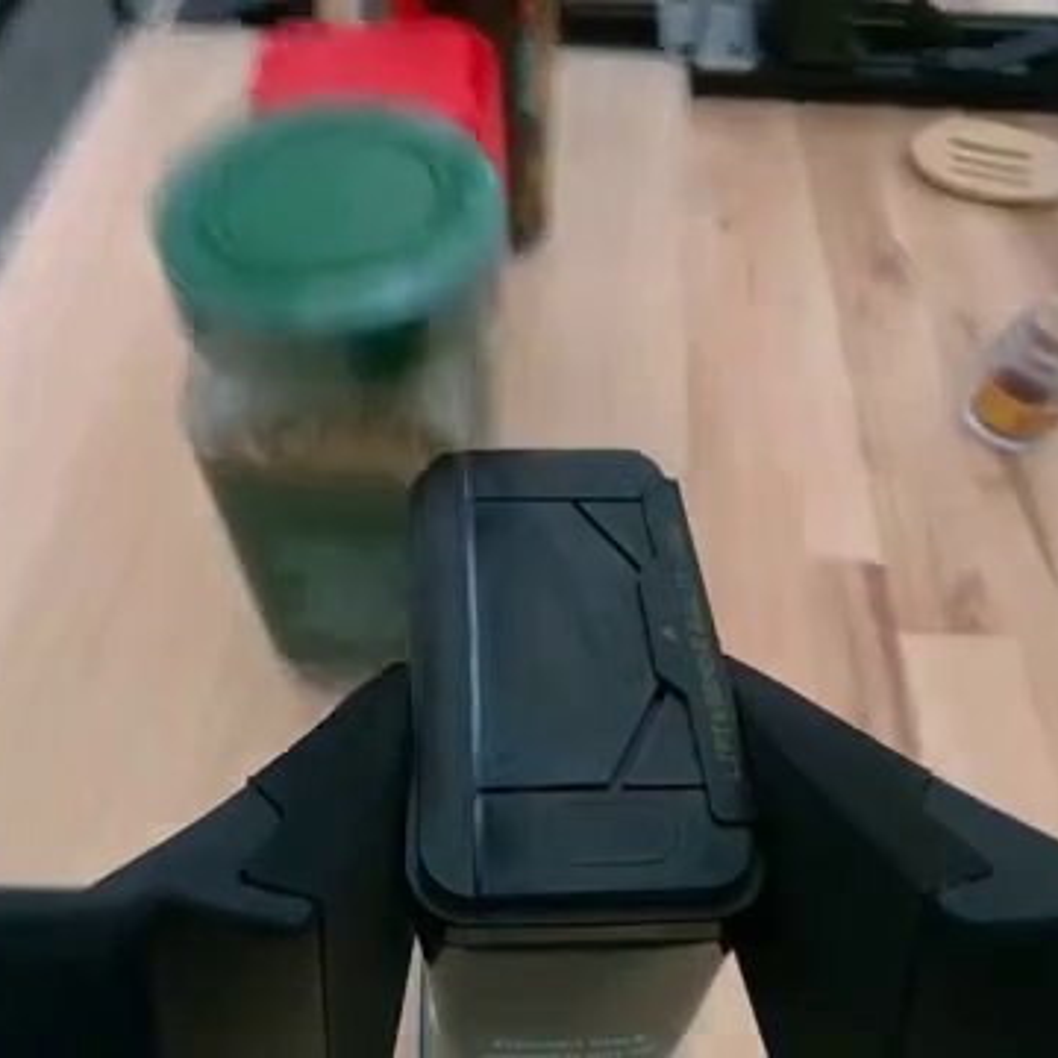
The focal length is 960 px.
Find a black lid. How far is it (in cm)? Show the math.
Location: (577, 789)
Edge pixels: (412, 689), (727, 689)
Size in the image = 727 - 412 = 315 px
Physical size: about 3.0 cm
Depth = focal length * physical size / size in the image = 960 * 3.0 / 315 = 9.1 cm
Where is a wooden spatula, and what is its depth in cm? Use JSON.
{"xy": [983, 160], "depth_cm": 52.8}
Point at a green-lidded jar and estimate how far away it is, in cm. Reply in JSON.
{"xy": [330, 218], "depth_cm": 11.9}
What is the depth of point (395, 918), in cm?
7.9
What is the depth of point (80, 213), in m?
0.282
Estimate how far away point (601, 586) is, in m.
0.099
